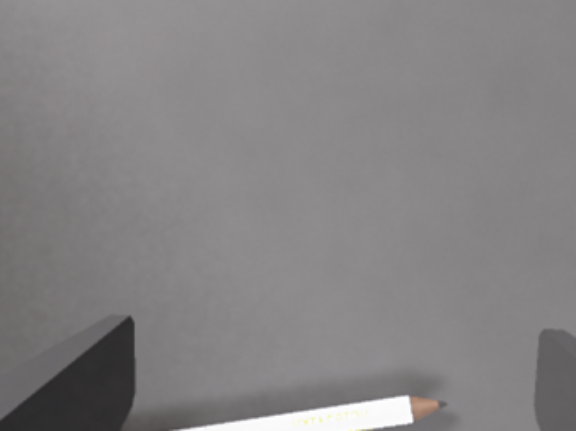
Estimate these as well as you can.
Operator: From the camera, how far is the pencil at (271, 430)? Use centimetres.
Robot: Approx. 22.0 cm
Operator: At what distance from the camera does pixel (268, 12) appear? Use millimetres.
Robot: Approx. 188 mm
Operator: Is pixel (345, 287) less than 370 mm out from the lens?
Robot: Yes
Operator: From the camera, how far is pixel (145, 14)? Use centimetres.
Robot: Approx. 19.4 cm
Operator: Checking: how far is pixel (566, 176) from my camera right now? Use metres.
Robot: Approx. 0.190 m
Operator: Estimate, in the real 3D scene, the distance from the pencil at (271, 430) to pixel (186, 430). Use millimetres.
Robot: Approx. 33 mm
